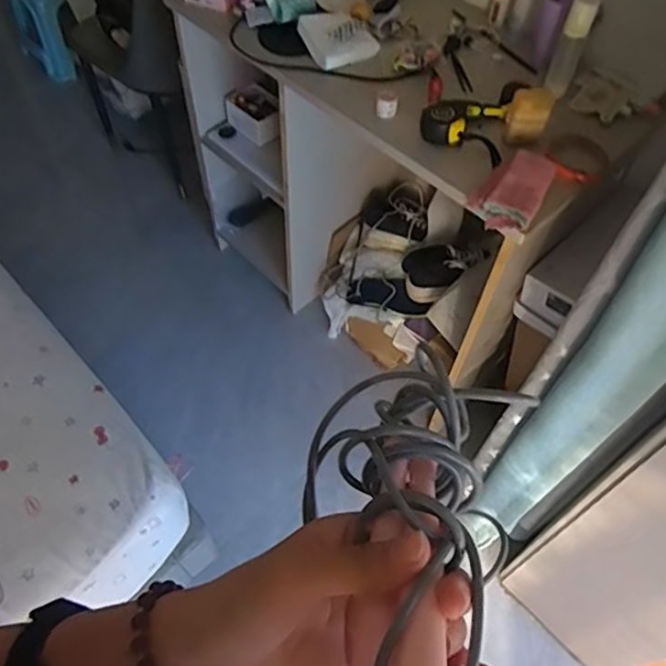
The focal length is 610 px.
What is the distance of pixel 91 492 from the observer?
93.7 cm

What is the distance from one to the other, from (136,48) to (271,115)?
0.412 m

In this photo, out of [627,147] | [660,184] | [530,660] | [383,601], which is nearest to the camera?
[383,601]

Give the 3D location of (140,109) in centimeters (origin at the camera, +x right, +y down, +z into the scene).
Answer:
(-61.3, -70.9, 194.9)

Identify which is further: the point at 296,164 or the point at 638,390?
the point at 296,164

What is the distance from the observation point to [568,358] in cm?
85.9

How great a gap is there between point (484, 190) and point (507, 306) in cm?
30.8

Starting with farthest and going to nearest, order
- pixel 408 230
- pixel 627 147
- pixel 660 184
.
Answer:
pixel 408 230 → pixel 627 147 → pixel 660 184

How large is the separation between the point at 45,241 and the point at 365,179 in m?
1.107

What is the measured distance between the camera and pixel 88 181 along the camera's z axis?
2.054 m

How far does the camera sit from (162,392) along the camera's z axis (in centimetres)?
157.6

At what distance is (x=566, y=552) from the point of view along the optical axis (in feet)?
3.698

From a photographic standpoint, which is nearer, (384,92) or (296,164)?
(384,92)

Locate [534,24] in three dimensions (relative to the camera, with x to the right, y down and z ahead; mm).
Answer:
(344, -527, 1075)

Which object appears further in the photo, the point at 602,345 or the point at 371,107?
the point at 371,107

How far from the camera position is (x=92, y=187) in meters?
2.038

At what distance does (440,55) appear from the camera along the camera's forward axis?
1085 mm

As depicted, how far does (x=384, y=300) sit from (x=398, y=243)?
0.507 ft

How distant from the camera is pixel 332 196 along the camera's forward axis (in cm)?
145.4

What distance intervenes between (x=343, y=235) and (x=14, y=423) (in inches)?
36.21

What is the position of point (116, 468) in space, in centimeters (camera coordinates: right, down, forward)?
(-34.8, 21.9, 96.4)

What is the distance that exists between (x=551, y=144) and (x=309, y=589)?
0.925 meters

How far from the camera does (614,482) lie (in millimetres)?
848
